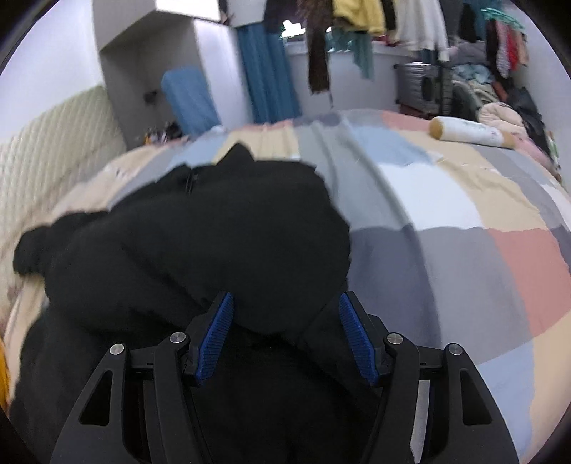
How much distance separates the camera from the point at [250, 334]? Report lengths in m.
~0.142 m
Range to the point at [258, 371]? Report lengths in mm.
~130 mm
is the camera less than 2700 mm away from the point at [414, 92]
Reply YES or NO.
YES
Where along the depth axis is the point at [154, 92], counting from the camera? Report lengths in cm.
~100.0 cm
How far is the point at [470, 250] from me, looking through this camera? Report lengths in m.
~0.197 m
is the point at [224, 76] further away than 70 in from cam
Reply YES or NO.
NO
